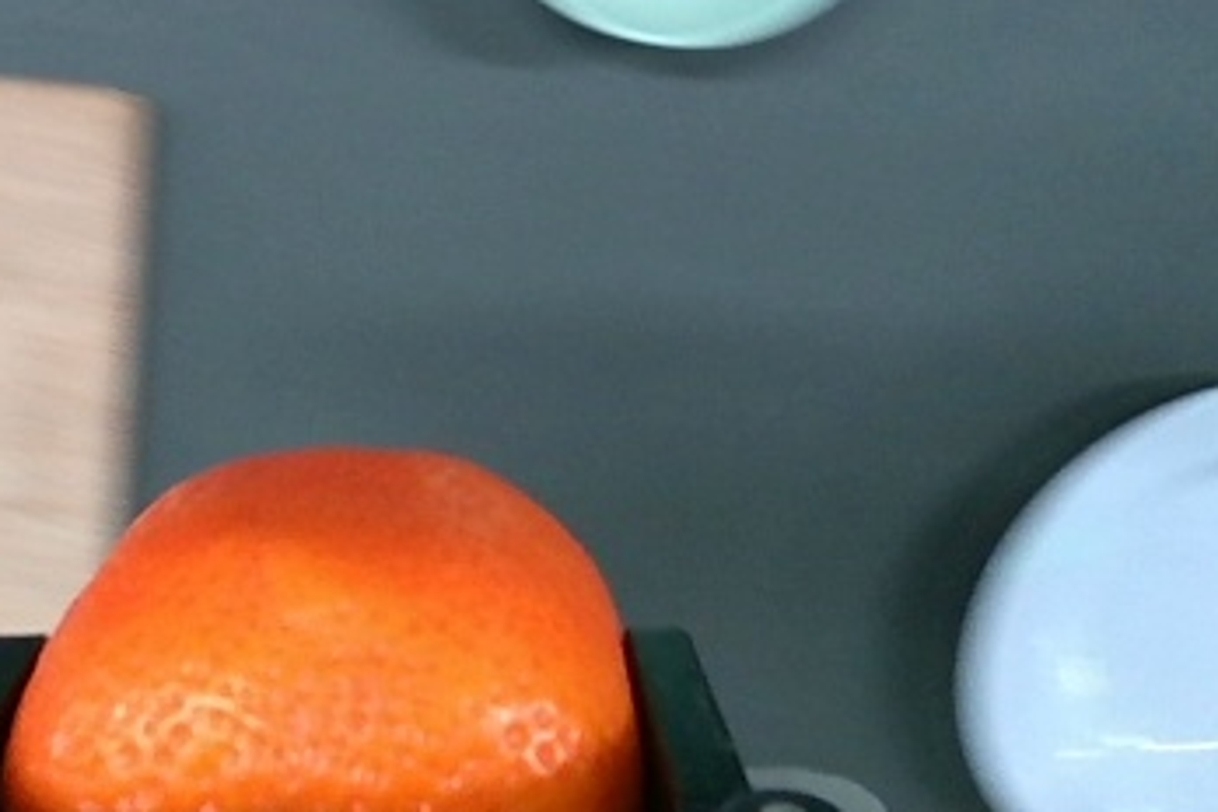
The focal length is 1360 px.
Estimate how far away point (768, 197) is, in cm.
48.7
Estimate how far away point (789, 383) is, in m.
0.50
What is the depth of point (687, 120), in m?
0.48
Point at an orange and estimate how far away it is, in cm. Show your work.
Position in the image: (327, 761)
Edge pixels: (8, 754), (638, 754)
Apparent size = 638 - 8 = 630 px
True size ≈ 6.2 cm
Depth = focal length * true size / apparent size = 1360 * 6.2 / 630 = 13.4 cm
